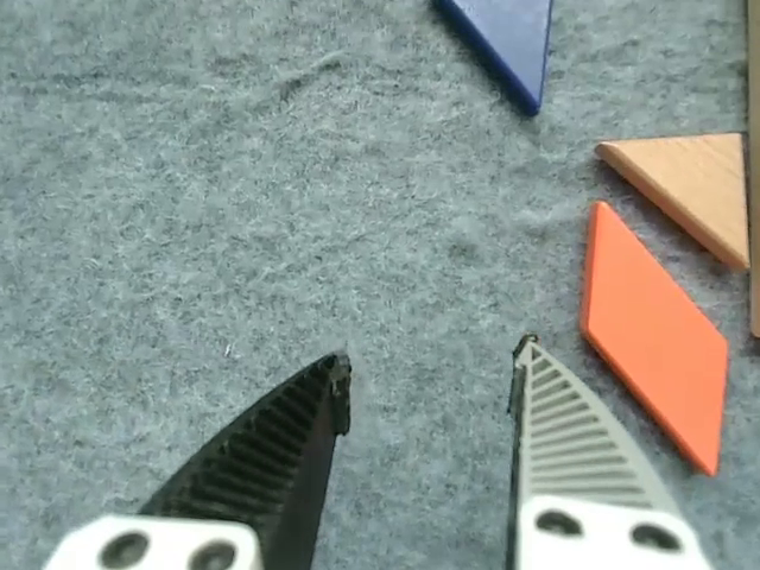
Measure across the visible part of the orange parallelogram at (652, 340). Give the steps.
Actual size ≈ 2.6 cm
Opposite edges: (615, 372), (695, 305)
Size in pixels = √((695 − 615)² + (372 − 305)²) = 104 px
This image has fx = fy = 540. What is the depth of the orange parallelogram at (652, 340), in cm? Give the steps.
Depth = focal length × actual size / size in pixels = 540 × 2.6 / 104 = 13.5 cm
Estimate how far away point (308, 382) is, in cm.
12.0
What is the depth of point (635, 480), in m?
0.085
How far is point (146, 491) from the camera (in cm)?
16.2
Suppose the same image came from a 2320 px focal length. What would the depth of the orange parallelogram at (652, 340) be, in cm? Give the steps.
Depth = focal length × actual size / size in pixels = 2320 × 2.6 / 104 = 58.0 cm
